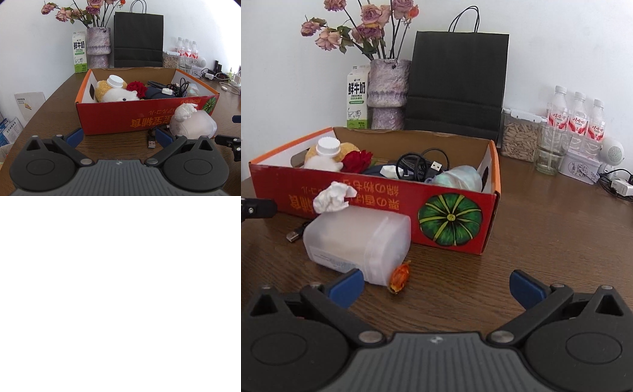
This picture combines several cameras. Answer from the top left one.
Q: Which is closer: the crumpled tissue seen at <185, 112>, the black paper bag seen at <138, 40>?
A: Pretty sure it's the crumpled tissue.
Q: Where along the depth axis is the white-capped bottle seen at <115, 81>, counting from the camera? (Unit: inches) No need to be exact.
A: Maybe 10 in.
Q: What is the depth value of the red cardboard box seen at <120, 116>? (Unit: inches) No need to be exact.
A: The red cardboard box seen at <120, 116> sits about 7 in away.
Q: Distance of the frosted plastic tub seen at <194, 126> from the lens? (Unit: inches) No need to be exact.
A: 6 in, roughly.
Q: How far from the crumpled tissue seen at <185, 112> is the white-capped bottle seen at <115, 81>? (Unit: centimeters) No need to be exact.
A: 16 cm
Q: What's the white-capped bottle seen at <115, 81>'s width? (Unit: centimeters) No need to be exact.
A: roughly 4 cm
